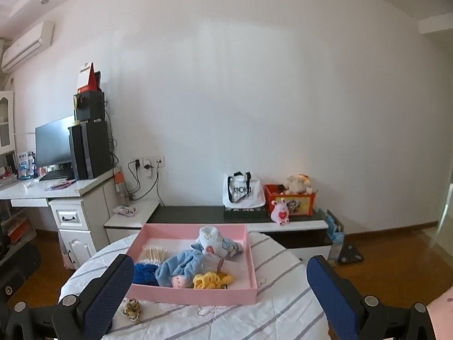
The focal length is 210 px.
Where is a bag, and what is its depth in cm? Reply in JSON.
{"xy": [242, 191], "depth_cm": 138.8}
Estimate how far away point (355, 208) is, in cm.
159.5
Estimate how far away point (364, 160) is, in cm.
144.1
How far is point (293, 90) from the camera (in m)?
1.277
